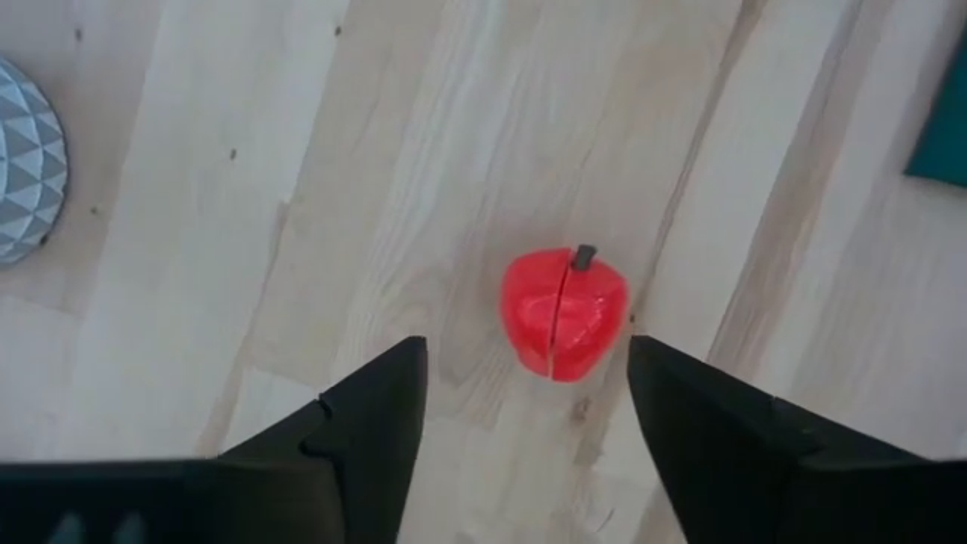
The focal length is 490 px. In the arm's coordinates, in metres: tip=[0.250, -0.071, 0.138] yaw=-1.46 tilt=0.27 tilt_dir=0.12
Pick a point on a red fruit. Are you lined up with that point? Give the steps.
Red fruit: pixel (562, 289)
Spot straight below the gripper: (512, 302)
Error right in the image ≈ 0.021 m
Error up in the image ≈ 0.006 m
Image right, in the arm's axes = (cos(yaw), sin(yaw)) = (cos(-1.46), sin(-1.46)) = (0.111, -0.994)
Image up, in the arm's axes = (-sin(yaw), cos(yaw)) = (0.994, 0.111)
Move = error right × image right + error up × image up = 0.021 × (0.111, -0.994) + 0.006 × (0.994, 0.111) = (0.008, -0.020) m
Goal = tip + move = (0.250, -0.071) + (0.008, -0.020) = (0.258, -0.091) m
Length of the move = √(0.008² + (-0.020)²) = 0.022 m
Lined up (within 0.02 m)? 0.022 ≥ 0.02, so no
